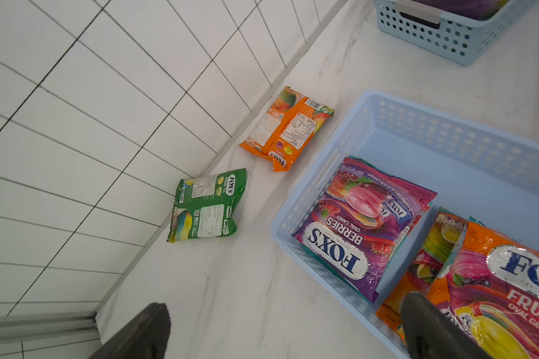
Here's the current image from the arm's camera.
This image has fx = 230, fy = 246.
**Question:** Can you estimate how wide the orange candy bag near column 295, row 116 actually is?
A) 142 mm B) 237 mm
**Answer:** A

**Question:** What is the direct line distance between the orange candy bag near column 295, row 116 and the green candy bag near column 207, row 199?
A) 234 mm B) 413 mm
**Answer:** A

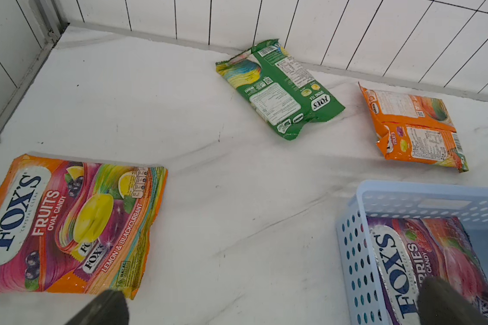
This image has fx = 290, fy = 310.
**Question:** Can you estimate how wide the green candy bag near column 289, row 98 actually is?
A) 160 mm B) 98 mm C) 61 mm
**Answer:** A

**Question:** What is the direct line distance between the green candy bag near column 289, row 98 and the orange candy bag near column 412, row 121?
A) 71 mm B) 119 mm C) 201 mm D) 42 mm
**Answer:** C

